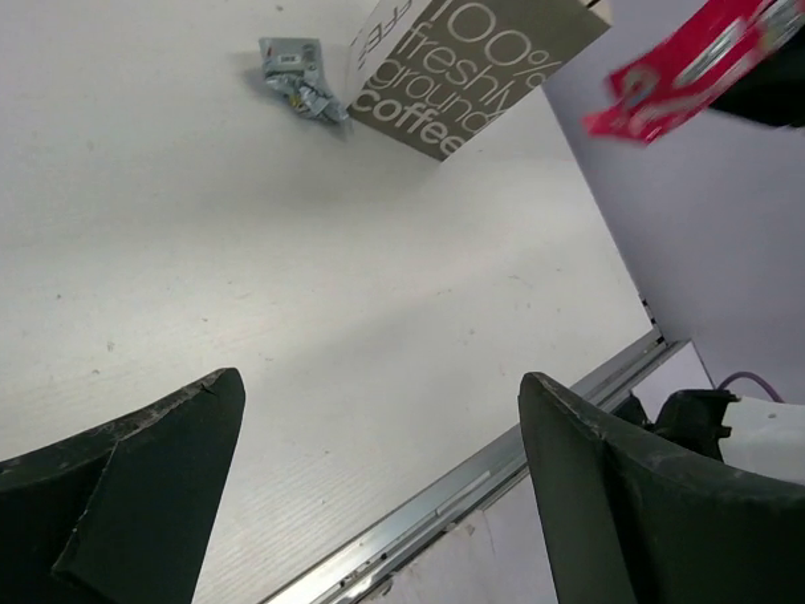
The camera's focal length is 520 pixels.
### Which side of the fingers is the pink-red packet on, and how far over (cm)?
11.7 right

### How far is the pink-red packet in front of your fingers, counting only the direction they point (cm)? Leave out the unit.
13.2

